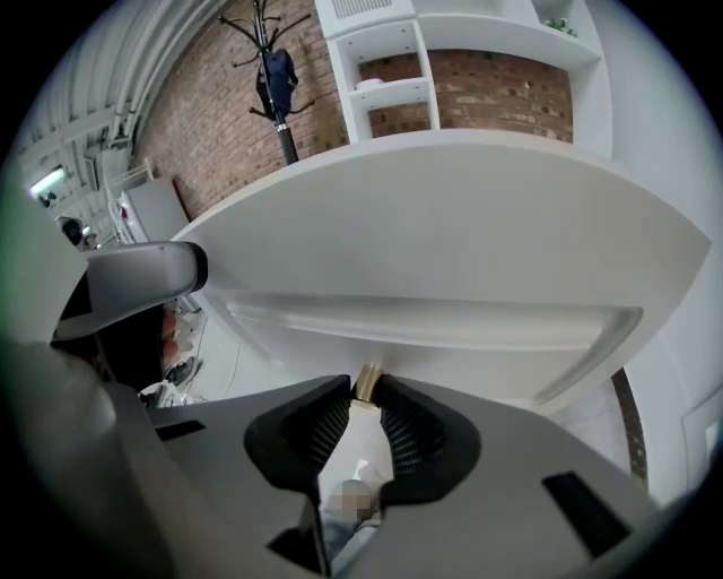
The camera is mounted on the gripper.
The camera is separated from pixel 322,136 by 71.7 centimeters.
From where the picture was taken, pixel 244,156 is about 85.8 centimeters away.
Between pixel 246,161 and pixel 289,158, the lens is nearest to pixel 289,158.
